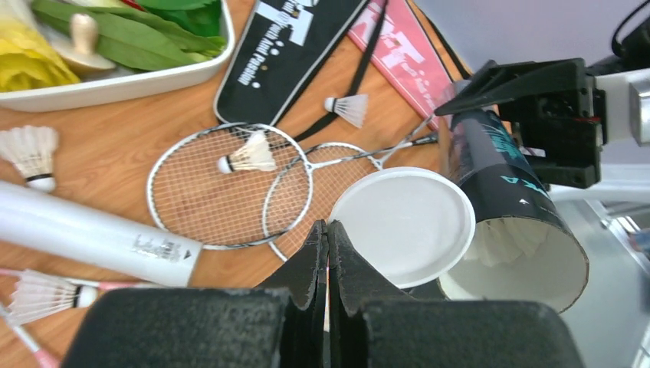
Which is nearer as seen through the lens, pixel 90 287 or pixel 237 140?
pixel 90 287

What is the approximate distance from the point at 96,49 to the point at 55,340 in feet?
1.308

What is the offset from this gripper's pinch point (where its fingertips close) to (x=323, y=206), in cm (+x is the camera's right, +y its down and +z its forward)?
(-1.1, 1.5, 41.5)

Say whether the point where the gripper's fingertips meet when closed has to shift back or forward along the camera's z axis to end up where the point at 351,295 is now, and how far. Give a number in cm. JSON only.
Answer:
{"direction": "back", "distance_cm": 7.8}

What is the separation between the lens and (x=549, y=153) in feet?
1.065

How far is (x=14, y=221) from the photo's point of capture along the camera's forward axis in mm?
369

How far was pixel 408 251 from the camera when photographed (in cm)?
15.3

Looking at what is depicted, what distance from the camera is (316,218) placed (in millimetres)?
554

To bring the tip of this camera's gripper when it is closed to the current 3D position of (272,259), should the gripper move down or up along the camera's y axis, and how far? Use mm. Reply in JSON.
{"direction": "down", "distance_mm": 95}

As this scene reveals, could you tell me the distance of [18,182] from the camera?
0.435m

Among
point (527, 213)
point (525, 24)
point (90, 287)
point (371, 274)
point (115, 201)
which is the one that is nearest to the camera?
point (371, 274)

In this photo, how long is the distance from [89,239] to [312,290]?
1.386 ft

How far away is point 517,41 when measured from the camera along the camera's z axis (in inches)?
29.28

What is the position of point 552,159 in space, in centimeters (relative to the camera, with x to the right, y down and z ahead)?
(21.5, -2.7, 31.9)

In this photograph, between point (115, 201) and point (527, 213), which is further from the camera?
point (115, 201)

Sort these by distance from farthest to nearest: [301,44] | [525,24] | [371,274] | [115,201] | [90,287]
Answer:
[525,24]
[301,44]
[115,201]
[90,287]
[371,274]

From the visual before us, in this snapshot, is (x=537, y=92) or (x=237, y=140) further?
(x=237, y=140)

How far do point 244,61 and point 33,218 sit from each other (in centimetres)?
37.9

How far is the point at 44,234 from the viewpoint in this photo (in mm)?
375

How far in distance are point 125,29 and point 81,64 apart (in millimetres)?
79

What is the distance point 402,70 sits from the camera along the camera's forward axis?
70.4cm

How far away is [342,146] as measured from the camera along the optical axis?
0.598 m

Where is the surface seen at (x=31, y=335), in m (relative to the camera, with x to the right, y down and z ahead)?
(-0.361, 0.178, 0.395)

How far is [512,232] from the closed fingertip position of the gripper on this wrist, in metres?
0.088

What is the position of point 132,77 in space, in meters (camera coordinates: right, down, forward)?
(-0.269, -0.148, 0.445)

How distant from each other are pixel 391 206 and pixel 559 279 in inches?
3.35
